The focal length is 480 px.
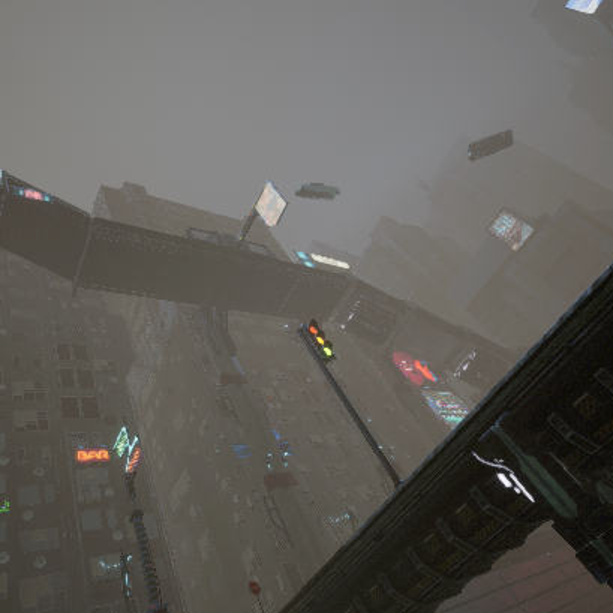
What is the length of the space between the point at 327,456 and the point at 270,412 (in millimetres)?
6778

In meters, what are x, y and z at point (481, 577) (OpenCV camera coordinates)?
(9.41, 14.70, 26.10)

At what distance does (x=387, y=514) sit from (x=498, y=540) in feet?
9.23

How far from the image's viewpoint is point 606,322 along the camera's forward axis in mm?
9934

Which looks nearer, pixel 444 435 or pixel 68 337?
pixel 68 337

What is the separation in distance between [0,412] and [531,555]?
115 ft

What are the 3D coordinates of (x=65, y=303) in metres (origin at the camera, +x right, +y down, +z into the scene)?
(-21.85, -0.25, 41.96)

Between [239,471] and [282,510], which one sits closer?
[282,510]

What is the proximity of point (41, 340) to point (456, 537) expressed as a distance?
37.6m

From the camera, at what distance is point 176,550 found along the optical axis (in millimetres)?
42373

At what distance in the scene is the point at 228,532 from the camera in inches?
1443

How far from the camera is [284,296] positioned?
144ft

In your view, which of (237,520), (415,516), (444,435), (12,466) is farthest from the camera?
(444,435)

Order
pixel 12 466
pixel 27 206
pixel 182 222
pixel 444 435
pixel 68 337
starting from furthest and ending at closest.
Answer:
pixel 182 222, pixel 444 435, pixel 68 337, pixel 27 206, pixel 12 466

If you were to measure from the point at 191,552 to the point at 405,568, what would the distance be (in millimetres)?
34049

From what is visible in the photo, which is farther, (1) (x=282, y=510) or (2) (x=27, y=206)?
(2) (x=27, y=206)

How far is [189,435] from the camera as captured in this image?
43791 millimetres

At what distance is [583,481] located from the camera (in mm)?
12711

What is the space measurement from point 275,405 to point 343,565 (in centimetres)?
3305

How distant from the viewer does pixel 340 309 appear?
49.2 meters

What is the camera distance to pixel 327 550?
27.8 meters

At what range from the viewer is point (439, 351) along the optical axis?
52.1 metres

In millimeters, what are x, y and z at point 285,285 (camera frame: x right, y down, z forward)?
(-2002, -1839, 43091)
